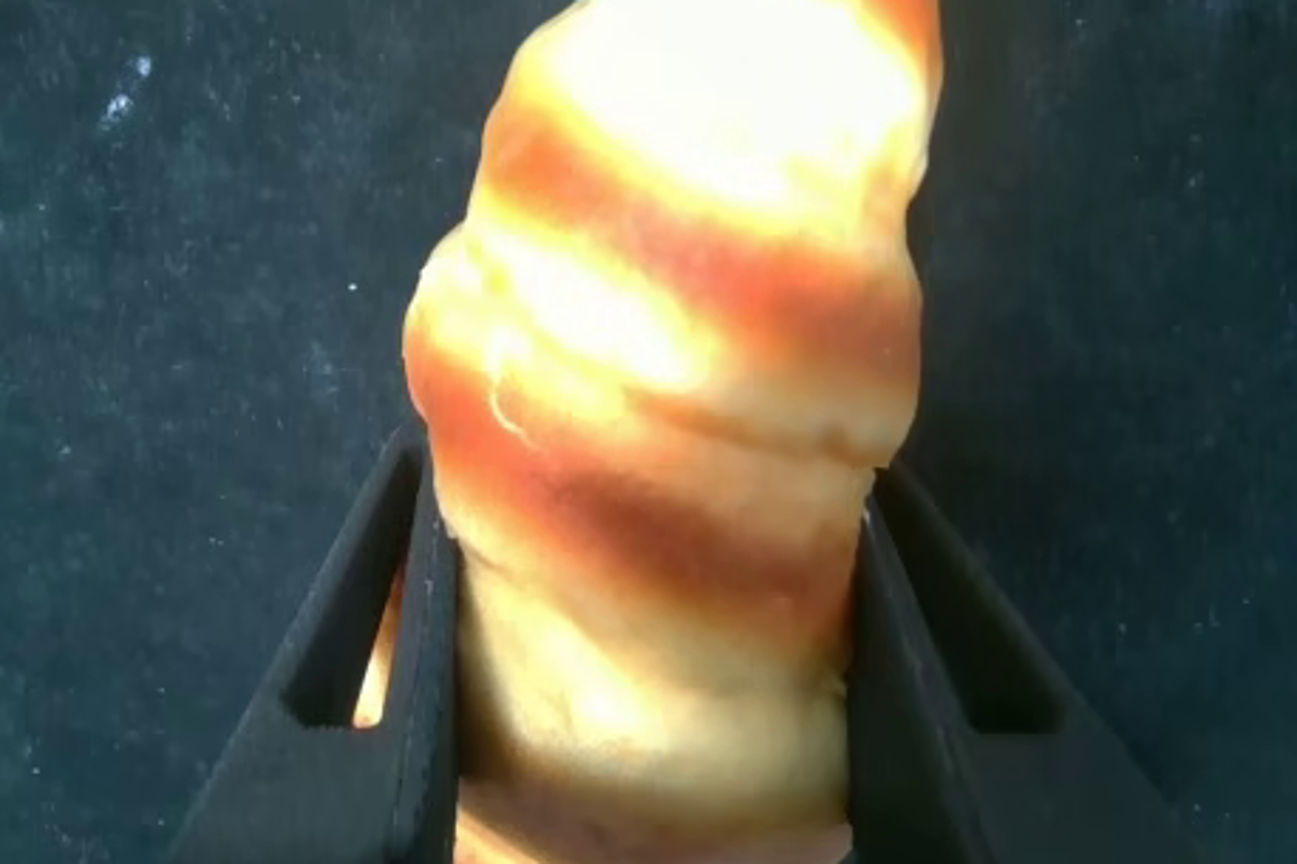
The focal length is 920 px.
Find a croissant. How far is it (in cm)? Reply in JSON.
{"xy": [664, 318], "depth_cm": 9.1}
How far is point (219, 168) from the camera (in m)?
0.112
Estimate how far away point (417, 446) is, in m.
0.124
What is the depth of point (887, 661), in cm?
9.8
